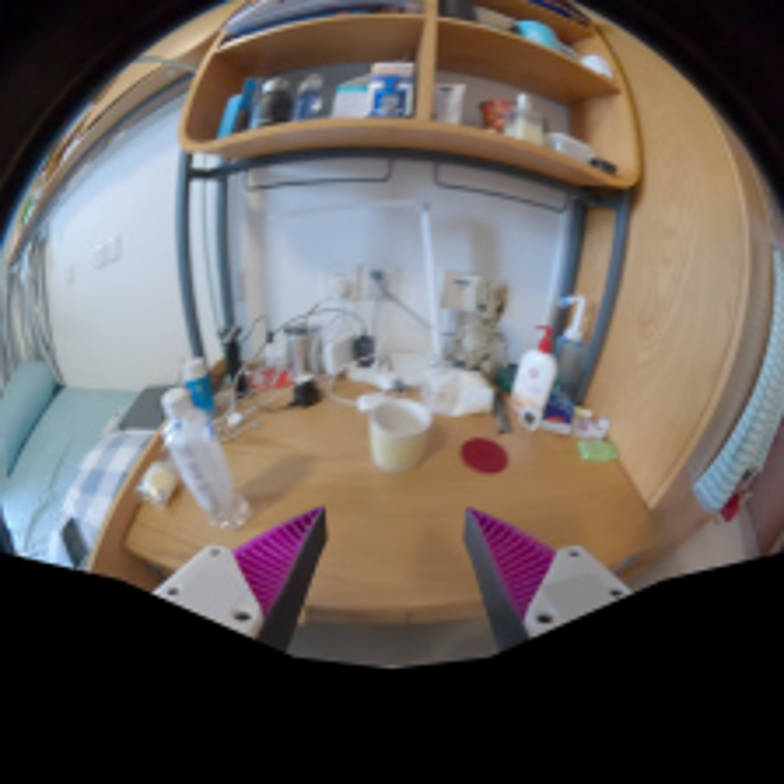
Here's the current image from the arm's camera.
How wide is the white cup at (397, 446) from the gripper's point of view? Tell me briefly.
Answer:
Just about 7.4 cm.
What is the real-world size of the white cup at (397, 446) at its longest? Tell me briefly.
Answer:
I make the white cup at (397, 446) about 11.2 cm.
